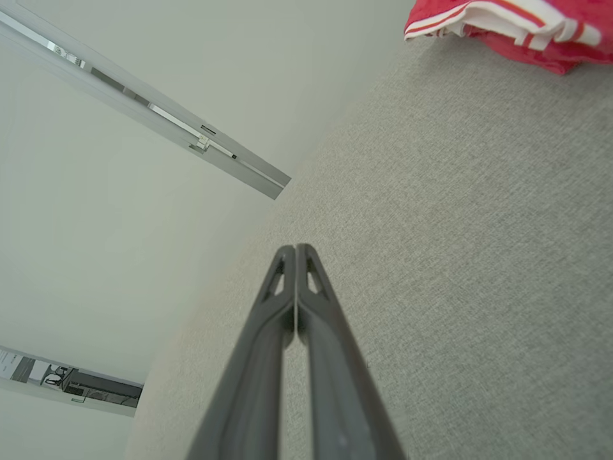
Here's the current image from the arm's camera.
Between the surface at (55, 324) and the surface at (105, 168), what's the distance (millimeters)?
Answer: About 626 mm apart.
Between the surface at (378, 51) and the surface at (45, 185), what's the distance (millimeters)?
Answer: About 845 mm apart.
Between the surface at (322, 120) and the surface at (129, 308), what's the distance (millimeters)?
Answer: About 834 mm apart.
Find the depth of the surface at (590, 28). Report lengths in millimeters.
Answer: I'd estimate 147 mm.
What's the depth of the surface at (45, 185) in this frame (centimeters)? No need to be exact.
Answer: I'd estimate 72 cm.
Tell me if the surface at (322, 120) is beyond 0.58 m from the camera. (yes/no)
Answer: yes
